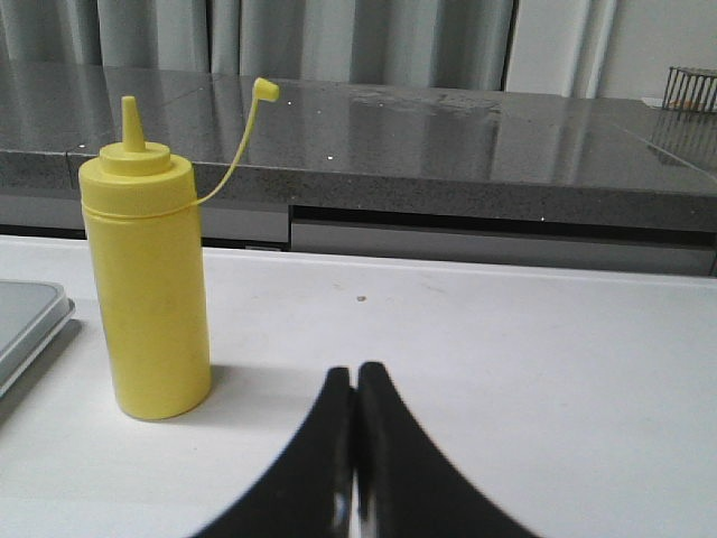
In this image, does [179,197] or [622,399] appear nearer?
[179,197]

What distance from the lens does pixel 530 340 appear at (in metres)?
0.47

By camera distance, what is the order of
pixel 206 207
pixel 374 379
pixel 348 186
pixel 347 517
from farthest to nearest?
pixel 206 207 > pixel 348 186 > pixel 374 379 > pixel 347 517

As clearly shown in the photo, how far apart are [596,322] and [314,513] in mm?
487

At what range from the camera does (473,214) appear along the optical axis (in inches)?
22.09

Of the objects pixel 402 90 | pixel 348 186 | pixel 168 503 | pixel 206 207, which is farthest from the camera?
pixel 402 90

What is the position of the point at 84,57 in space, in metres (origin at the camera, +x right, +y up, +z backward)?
(-0.541, 0.396, -1.112)

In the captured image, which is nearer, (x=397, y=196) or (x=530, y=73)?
(x=397, y=196)

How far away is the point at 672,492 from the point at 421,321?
0.724 ft

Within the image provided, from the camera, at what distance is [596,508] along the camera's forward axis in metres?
0.31

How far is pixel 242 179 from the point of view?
1.839ft

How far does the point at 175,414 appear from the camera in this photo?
1.186 feet

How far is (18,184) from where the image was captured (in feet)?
1.88

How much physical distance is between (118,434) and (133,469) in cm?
3.2

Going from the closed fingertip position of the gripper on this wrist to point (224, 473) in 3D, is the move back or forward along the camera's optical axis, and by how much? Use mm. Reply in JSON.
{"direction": "forward", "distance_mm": 207}

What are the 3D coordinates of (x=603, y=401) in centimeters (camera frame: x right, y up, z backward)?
(17.8, -10.5, -39.9)

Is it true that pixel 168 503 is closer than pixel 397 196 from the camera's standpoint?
Yes

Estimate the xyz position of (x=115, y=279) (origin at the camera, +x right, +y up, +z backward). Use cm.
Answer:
(-13.5, -1.3, -31.4)

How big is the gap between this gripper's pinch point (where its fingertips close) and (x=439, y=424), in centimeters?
27.2

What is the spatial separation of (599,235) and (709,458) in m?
0.29

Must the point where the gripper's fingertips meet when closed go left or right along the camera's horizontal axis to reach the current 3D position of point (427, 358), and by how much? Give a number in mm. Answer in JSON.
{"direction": "right", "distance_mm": 54}

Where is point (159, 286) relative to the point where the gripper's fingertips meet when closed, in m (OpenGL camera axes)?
(-0.116, 0.014, -0.202)

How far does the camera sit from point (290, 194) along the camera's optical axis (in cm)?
56.4

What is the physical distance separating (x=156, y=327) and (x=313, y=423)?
26.6 cm

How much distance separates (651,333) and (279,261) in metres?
0.36

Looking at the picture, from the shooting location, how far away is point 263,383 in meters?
0.40

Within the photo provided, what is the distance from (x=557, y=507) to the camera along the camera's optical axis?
0.31 metres
